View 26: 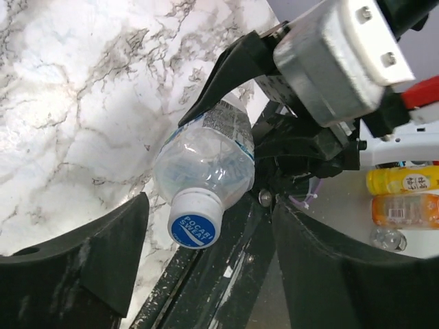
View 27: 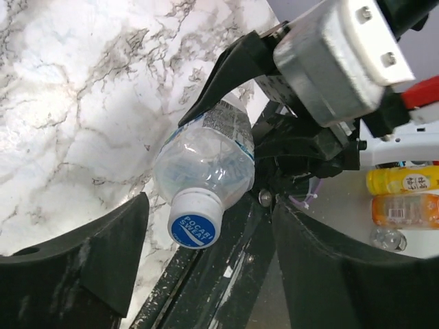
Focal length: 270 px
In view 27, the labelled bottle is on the right.
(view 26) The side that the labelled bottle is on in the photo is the right.
